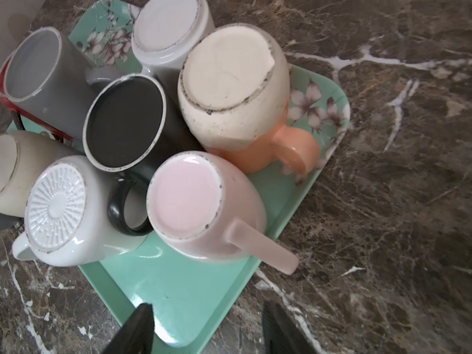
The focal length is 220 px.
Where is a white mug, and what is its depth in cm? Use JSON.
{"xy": [70, 235], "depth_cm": 17.2}
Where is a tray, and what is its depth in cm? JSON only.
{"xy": [192, 291], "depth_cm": 21.9}
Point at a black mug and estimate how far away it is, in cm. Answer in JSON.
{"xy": [136, 131], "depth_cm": 16.4}
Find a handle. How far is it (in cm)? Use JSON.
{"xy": [243, 235], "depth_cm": 13.0}
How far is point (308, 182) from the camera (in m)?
0.193
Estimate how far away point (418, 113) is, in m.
0.192
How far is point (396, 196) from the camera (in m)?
0.184
